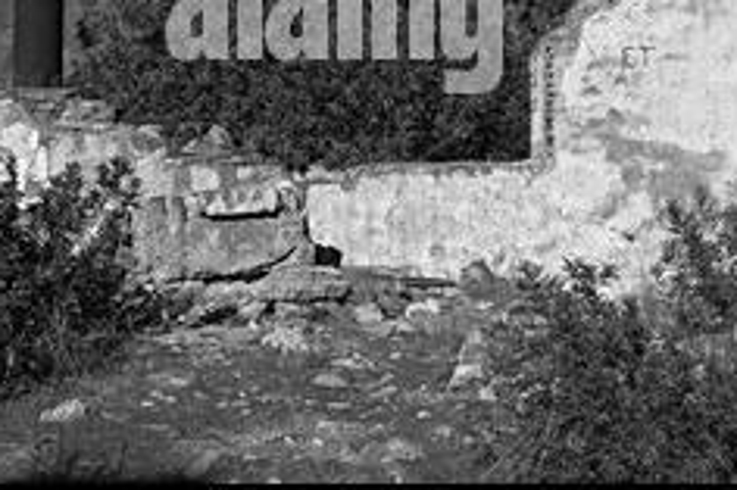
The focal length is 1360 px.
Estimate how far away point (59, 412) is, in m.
6.15
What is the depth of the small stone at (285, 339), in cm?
759.4
